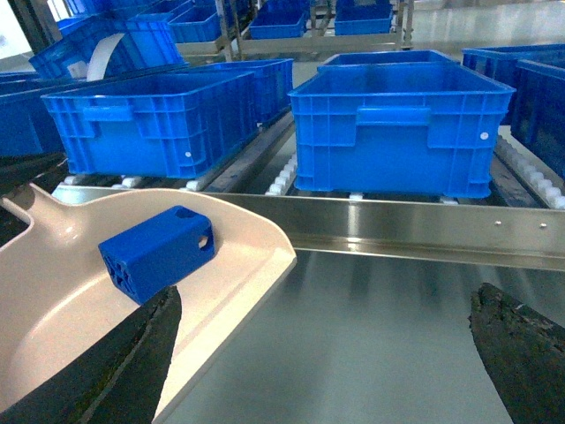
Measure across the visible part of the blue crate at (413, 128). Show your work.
Real size: about 29.5 cm
Opposite edges: (295, 123), (497, 132)
Size in pixels = sqrt((497 - 295)^2 + (132 - 123)^2) = 202 px
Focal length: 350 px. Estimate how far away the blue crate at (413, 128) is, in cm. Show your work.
Depth = focal length * real size / size in pixels = 350 * 29.5 / 202 = 51.1 cm
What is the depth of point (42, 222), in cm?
29.1
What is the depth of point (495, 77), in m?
0.906
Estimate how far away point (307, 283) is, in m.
0.908
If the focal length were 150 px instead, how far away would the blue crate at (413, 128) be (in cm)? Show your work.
Depth = focal length * real size / size in pixels = 150 * 29.5 / 202 = 21.9 cm
